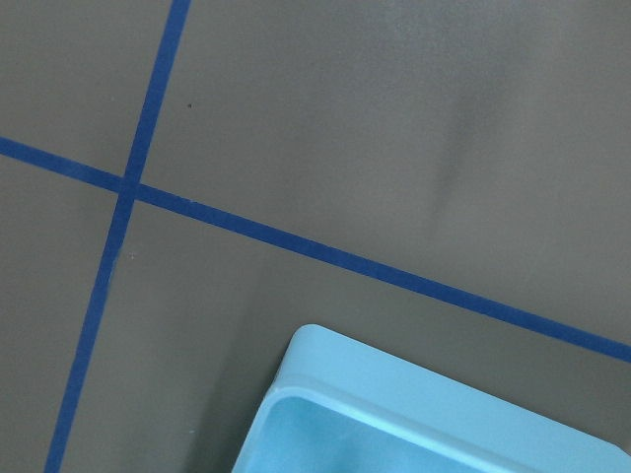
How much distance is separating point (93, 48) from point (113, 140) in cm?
5.6

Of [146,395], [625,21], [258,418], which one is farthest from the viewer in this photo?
[146,395]

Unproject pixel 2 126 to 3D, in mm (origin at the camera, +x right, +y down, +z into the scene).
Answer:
(-198, -69, 286)

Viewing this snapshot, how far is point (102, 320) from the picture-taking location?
0.303 m

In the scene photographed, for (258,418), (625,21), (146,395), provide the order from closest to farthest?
1. (258,418)
2. (625,21)
3. (146,395)

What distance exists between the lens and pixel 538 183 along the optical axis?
278mm

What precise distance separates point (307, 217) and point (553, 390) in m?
0.196

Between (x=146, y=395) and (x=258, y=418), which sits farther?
(x=146, y=395)

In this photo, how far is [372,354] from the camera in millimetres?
281

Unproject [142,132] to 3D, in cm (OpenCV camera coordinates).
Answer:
(-10.8, -6.4, 28.4)

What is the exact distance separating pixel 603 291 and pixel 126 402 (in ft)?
1.054

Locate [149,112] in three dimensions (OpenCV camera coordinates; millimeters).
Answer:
(-103, -76, 282)

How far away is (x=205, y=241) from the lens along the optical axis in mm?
292

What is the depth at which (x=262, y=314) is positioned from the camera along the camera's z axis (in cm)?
29.7

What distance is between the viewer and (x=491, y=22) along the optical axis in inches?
10.45

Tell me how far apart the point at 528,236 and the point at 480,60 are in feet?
0.364

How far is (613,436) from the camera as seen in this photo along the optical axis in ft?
0.978

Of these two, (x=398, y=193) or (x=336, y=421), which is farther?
(x=336, y=421)

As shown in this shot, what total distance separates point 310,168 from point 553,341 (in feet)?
0.626

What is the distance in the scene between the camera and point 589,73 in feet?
0.877

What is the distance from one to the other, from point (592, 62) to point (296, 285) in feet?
0.729

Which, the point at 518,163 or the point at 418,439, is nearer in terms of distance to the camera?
the point at 418,439

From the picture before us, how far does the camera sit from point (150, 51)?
0.276 meters
